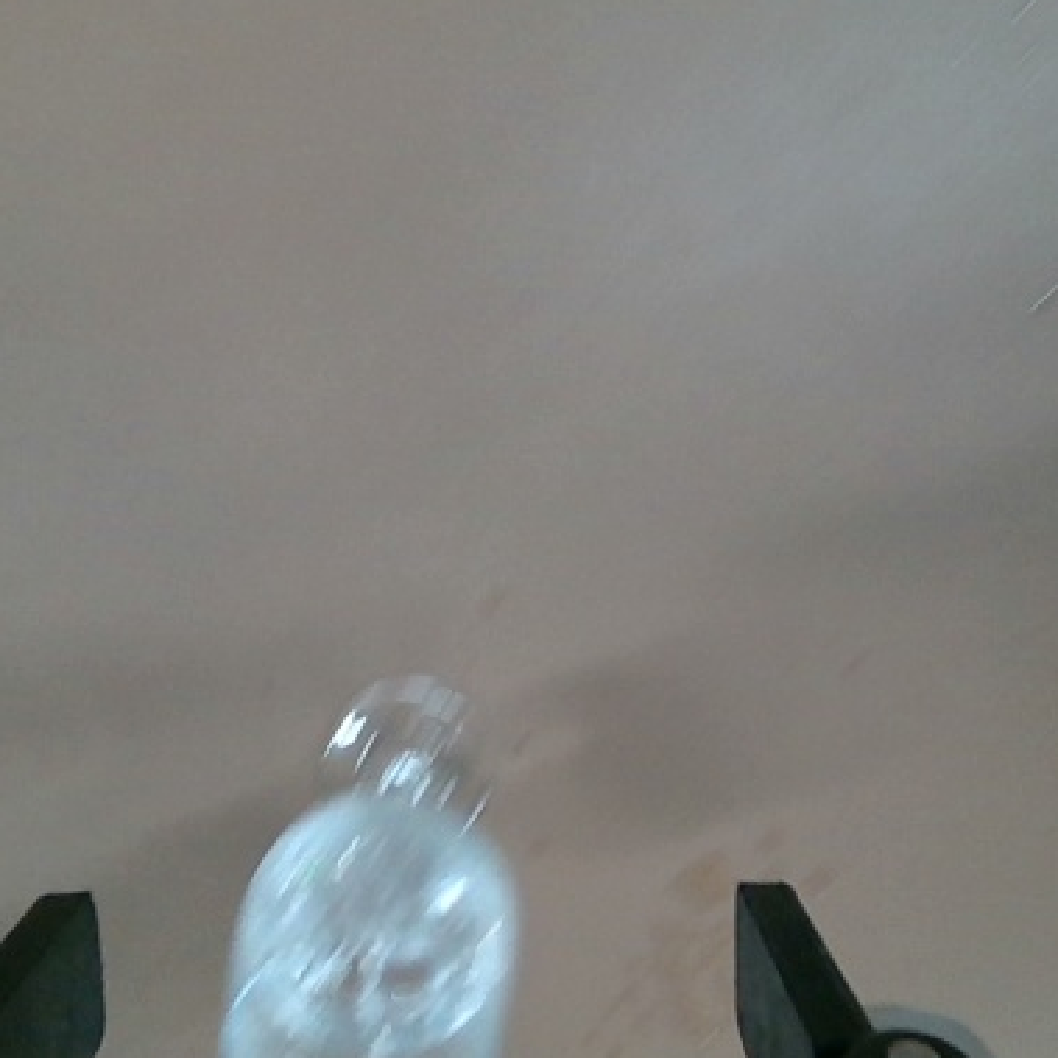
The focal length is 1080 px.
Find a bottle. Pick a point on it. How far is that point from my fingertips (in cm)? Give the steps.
Where the fingertips would meet: at (421, 908), depth ≈ 16.4 cm
Bottle: at (378, 917), depth ≈ 29.4 cm
Forward = object depth − fingertip depth = 29.4 − 16.4 = 13.0 cm
Right of the fingertips ≈ -2.0 cm
Down from the fingertips ≈ 5.0 cm
Distance = √(forward² + right² + down²) = √(13.0² + (-2.0)² + 5.0²) = 14.1 cm
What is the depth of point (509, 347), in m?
0.430
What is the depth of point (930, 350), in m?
0.432
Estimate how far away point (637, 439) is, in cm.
43.4
